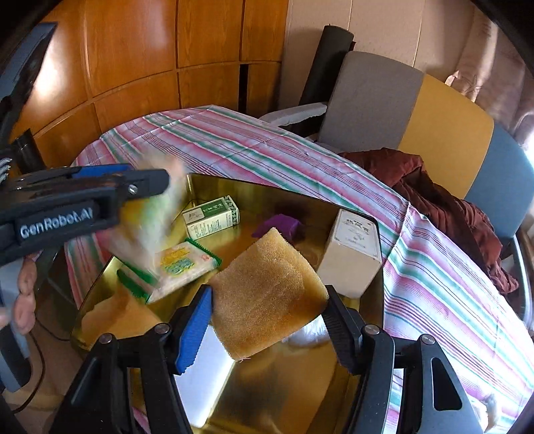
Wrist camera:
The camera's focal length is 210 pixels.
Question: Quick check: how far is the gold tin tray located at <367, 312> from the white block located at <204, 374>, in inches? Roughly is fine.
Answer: Roughly 6 inches.

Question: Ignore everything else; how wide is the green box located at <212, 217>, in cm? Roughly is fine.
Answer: roughly 4 centimeters

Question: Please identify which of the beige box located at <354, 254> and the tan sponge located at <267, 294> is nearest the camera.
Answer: Should be the tan sponge.

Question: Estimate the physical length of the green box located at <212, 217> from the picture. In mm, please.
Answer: Best guess, 69 millimeters.

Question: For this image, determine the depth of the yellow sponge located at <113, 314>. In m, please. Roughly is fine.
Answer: About 0.13 meters from the camera.

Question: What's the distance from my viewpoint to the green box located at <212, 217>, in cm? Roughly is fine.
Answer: About 25 centimeters from the camera.

